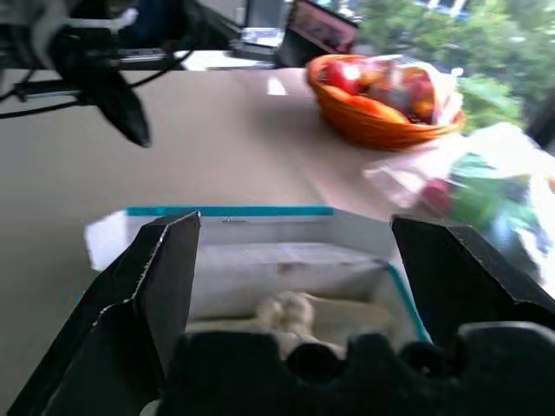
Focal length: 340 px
**what is the distance from camera to the shoe @ 295,312 minus the distance to pixel 479,273
Report lengths in cm. Reply in plain English.**
The shoe @ 295,312 is more remote from the camera than pixel 479,273 by 16.3 cm.

**3 cm: is pixel 177,230 farther than that from the camera? (Y/N)**
Y

**For the log: distance between pixel 107,39 and the shoe @ 295,312, in cm? Reply in plain English.**
The segment joining pixel 107,39 and the shoe @ 295,312 has a length of 25.1 cm.

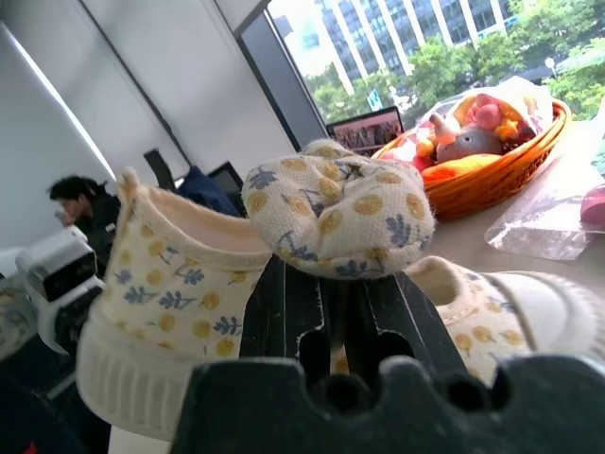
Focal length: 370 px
**what is the distance from camera to pixel 431,129 minus the distance to pixel 129,255
Report lengths in cm. Reply in plain English.**
Pixel 431,129 is more remote from the camera than pixel 129,255 by 39.0 cm.

**25 cm: is pixel 158,396 farther than that from the camera? (Y/N)**
N

**For the log: distance between pixel 533,155 and pixel 152,219, in cm? Reply in plain English.**
The segment joining pixel 533,155 and pixel 152,219 has a length of 43.6 cm.

